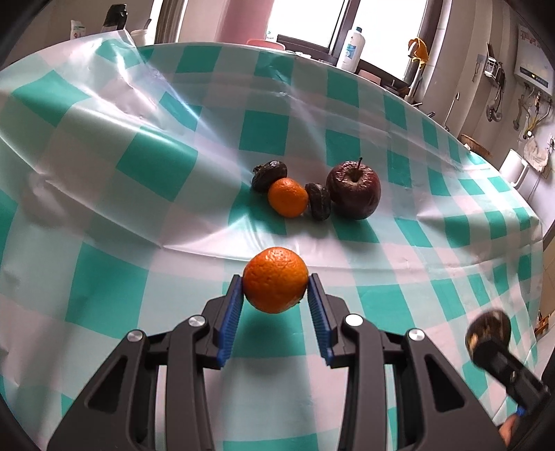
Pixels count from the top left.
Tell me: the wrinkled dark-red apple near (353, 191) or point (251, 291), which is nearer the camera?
Point (251, 291).

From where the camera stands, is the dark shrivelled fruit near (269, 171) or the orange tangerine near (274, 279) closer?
The orange tangerine.

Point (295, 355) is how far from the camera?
122 mm.

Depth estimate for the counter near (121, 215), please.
121 mm.

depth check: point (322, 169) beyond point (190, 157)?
Yes.

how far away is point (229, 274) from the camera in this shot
156 mm.

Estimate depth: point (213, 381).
98 mm.

